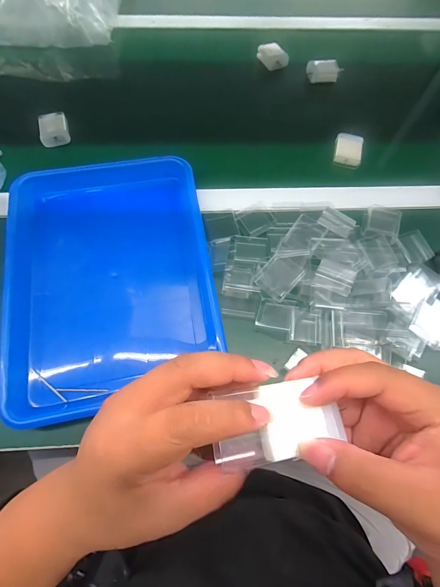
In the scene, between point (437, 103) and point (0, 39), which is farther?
point (437, 103)

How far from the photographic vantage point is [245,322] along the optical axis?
388 mm

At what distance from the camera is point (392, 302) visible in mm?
377

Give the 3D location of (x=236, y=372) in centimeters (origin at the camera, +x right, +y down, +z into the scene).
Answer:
(0.9, 4.5, 17.2)

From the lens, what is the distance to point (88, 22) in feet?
1.728

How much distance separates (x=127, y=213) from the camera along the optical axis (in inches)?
17.31

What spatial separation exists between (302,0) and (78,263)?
2.590 feet

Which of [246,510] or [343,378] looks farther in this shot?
[246,510]

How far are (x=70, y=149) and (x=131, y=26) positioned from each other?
0.300 meters

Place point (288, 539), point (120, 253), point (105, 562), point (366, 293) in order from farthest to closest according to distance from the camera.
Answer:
1. point (120, 253)
2. point (366, 293)
3. point (288, 539)
4. point (105, 562)

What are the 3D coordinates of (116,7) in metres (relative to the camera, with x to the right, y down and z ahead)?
(-0.200, -0.553, 0.581)

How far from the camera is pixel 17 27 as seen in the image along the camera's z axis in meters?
0.554

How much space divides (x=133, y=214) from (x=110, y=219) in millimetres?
33

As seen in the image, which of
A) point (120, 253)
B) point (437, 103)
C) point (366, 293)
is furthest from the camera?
point (437, 103)

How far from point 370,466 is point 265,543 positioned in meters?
0.200

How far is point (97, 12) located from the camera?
53.6 cm

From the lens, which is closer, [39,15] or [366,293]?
[366,293]

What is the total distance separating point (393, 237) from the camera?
409 mm

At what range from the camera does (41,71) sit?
0.618m

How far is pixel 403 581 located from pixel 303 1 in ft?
3.273

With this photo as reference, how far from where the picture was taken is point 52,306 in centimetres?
37.5

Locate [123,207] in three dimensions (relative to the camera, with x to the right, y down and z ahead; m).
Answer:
(-0.142, -0.127, 0.443)

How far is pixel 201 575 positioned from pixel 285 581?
7.1 centimetres
